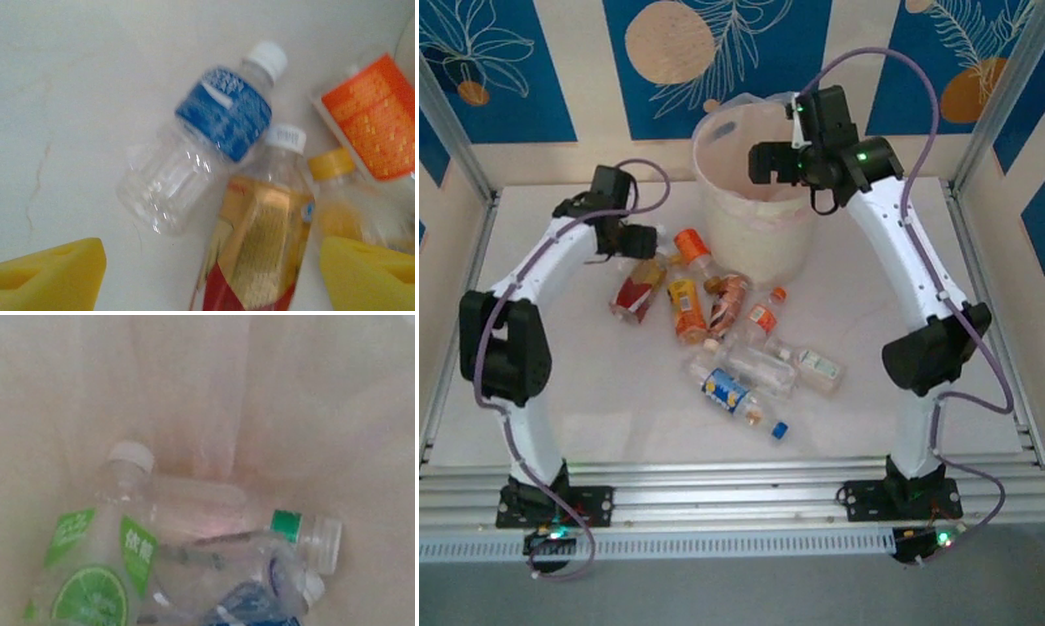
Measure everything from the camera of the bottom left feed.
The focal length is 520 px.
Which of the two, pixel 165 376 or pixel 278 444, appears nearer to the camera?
pixel 165 376

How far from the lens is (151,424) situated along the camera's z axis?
1.126ft

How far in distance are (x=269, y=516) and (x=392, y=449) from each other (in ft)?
0.501

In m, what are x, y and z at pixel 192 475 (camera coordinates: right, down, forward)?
(-0.012, 0.004, 0.390)

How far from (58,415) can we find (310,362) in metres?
0.142

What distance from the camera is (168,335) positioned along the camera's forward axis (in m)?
0.285

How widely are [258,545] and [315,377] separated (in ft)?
0.416

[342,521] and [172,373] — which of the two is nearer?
[172,373]

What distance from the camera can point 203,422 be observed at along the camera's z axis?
340 mm

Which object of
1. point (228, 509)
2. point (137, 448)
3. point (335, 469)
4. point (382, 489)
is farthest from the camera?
point (228, 509)

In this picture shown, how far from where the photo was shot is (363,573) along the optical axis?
33.0cm

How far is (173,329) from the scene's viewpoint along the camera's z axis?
28.1cm

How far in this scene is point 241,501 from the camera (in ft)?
1.317

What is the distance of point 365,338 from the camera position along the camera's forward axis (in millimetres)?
240

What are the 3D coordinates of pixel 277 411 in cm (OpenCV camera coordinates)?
(4.1, -3.5, 31.9)

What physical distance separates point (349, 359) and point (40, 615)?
21.4 cm

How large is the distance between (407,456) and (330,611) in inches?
5.79

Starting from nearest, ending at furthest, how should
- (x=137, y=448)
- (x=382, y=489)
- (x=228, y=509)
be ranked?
(x=382, y=489), (x=137, y=448), (x=228, y=509)

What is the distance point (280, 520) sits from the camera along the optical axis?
0.380m

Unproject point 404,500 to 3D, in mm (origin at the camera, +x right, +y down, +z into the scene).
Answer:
(96, 15, 265)

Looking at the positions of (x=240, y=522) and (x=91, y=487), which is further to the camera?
(x=240, y=522)

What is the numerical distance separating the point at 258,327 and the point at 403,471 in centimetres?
9.9

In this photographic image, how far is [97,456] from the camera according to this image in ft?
1.138
